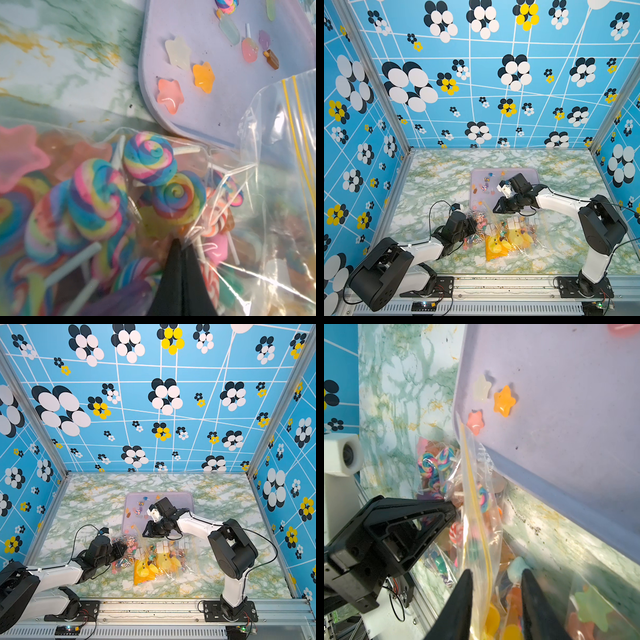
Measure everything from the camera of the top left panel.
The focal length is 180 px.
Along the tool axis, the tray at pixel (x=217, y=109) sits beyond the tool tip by 3.4 inches.
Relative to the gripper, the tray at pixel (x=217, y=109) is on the right.
